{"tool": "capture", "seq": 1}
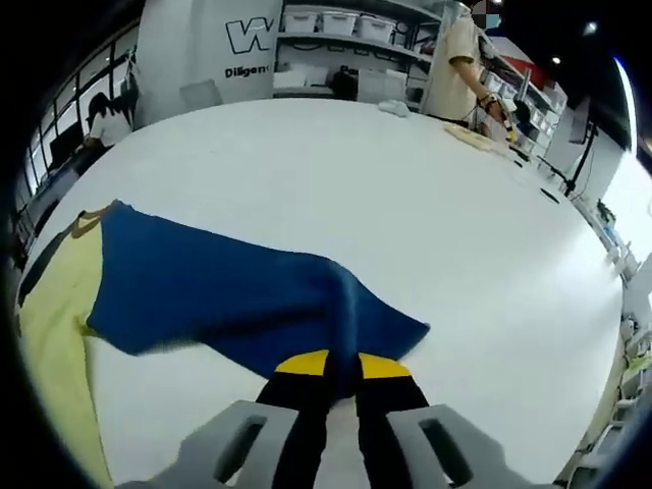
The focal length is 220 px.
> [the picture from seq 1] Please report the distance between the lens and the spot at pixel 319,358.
around 9.5 centimetres
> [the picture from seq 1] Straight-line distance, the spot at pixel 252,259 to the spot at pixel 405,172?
around 25.9 centimetres
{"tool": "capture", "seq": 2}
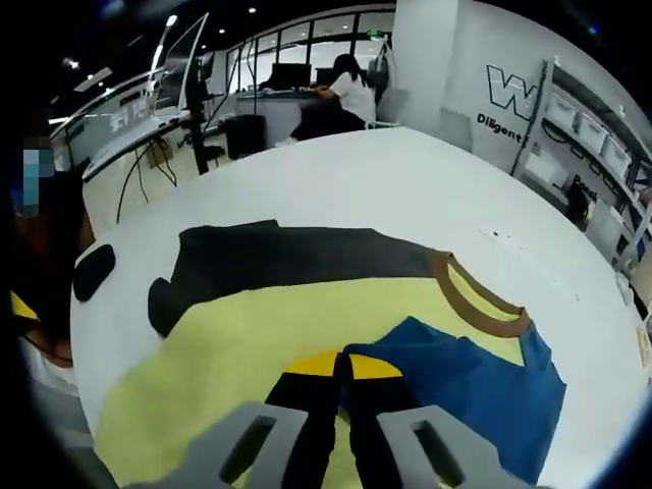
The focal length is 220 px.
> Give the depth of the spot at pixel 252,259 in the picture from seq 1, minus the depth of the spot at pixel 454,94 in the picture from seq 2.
-139.1 centimetres
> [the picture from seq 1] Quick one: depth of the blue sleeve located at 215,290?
around 13.5 centimetres
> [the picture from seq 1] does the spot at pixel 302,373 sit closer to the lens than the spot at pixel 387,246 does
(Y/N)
Y
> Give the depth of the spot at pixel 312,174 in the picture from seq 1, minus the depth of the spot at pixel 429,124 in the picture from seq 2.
-128.0 centimetres
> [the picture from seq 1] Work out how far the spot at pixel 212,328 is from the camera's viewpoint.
around 11.9 centimetres
